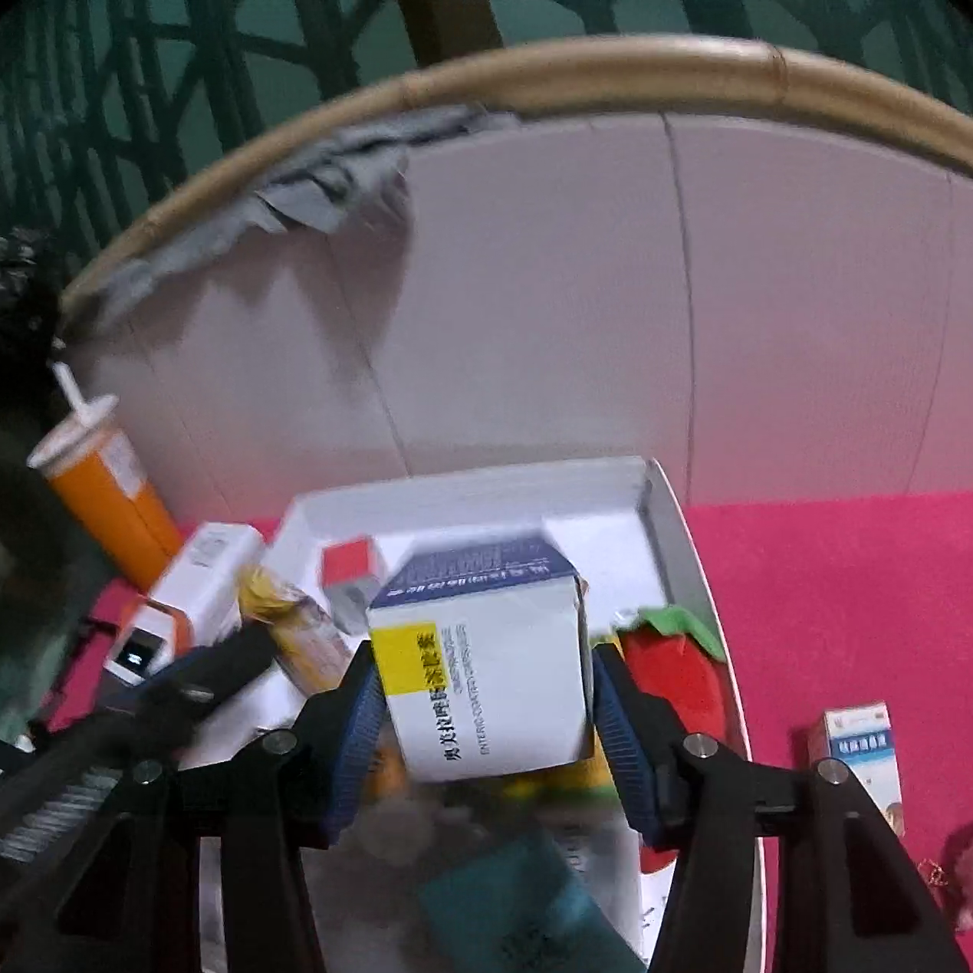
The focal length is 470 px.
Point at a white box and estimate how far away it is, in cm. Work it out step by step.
Position in the image: (480, 642)
Edges: (381, 677), (586, 642)
Size in pixels = √((586 - 381)² + (677 - 642)²) = 208 px
Actual size ≈ 4.6 cm
Depth = focal length · actual size / size in pixels = 470 · 4.6 / 208 = 10.4 cm
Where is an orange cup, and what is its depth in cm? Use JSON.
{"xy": [92, 465], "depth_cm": 24.5}
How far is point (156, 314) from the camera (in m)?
0.261
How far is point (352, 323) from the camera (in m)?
0.257
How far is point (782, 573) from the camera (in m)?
0.241
